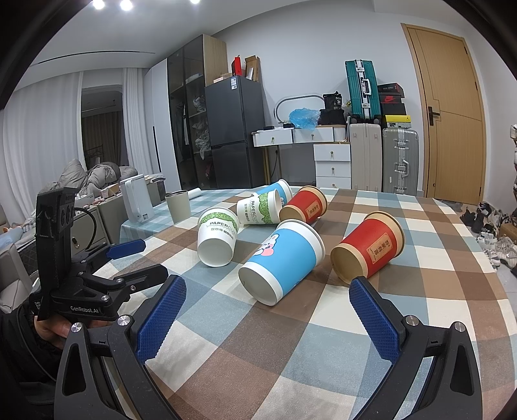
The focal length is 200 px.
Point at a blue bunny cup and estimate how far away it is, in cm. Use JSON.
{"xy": [281, 262], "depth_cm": 20.6}
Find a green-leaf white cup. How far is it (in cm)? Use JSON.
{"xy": [217, 237], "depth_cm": 27.7}
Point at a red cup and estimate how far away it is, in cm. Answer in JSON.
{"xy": [368, 247], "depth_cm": 20.5}
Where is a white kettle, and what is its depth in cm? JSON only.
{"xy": [137, 199], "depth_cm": 80.4}
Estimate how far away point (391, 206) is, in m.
0.46
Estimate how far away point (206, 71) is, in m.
2.16
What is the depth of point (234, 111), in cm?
223.7
